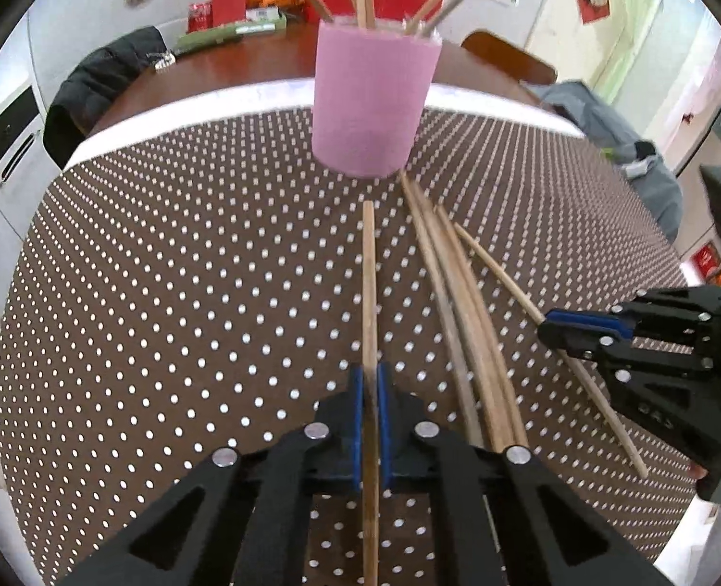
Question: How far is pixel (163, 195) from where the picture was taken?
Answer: 18.4 cm

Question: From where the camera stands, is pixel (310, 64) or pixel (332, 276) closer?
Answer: pixel (332, 276)

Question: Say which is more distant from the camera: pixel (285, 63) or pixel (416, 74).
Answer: pixel (285, 63)

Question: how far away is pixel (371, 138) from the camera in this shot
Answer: 19.0 cm

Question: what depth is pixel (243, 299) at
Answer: 15.5 cm

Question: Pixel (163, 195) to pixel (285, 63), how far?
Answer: 33.1 cm

